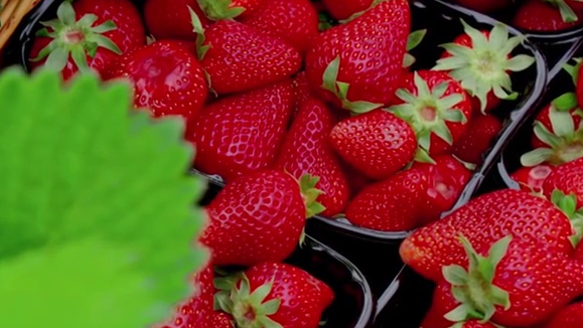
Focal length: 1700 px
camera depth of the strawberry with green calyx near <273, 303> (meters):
0.477
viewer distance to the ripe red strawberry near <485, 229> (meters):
0.484
